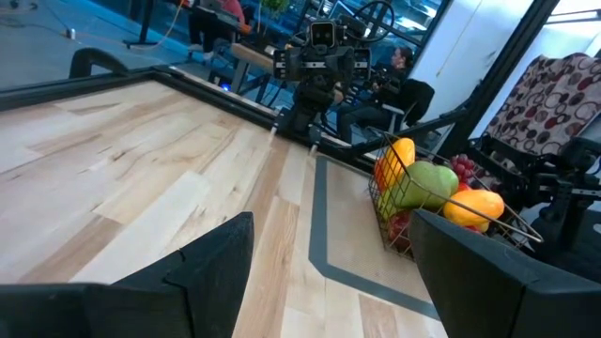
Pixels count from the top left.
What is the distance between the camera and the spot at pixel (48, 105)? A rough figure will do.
0.43 metres.
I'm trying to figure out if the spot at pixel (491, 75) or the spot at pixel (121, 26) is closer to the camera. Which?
The spot at pixel (491, 75).
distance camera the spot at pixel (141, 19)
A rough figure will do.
4.02 metres.
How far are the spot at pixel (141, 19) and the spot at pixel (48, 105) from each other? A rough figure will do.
4.46 metres.
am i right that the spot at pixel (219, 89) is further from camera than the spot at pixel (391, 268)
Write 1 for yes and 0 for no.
1
